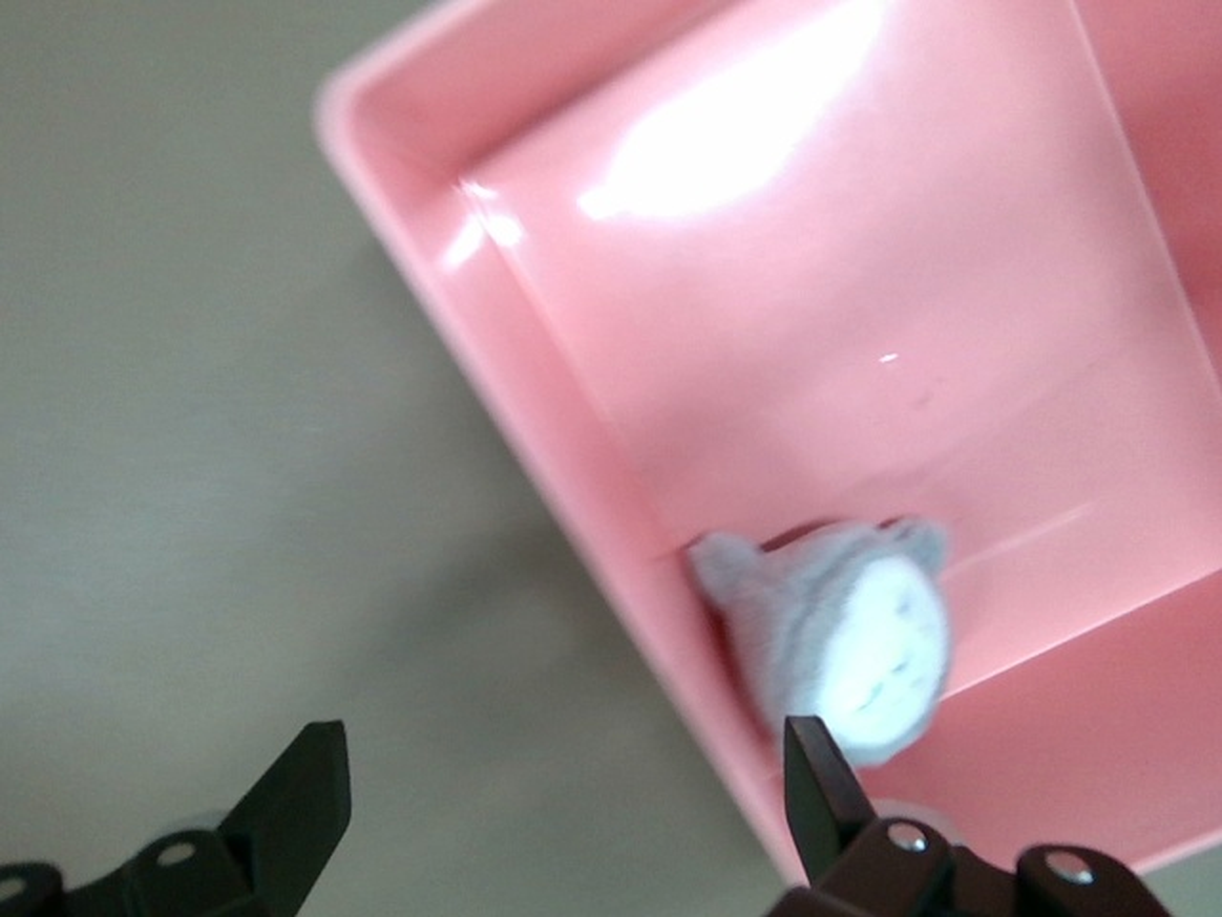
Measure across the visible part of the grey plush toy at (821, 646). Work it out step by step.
Real span ≈ 8.0 cm
Opposite edges: (735, 653), (949, 637)
Span in the image = √((949 - 735)² + (653 - 637)²) = 215 px
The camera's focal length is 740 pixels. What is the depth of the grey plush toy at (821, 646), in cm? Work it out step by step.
Distance from the camera = focal length × real span / span in the image = 740 × 8.0 / 215 = 27.5 cm
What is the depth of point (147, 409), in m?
0.305
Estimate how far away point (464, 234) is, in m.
0.251
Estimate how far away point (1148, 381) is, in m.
0.296
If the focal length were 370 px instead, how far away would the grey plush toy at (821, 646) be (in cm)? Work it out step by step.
Distance from the camera = focal length × real span / span in the image = 370 × 8.0 / 215 = 13.8 cm
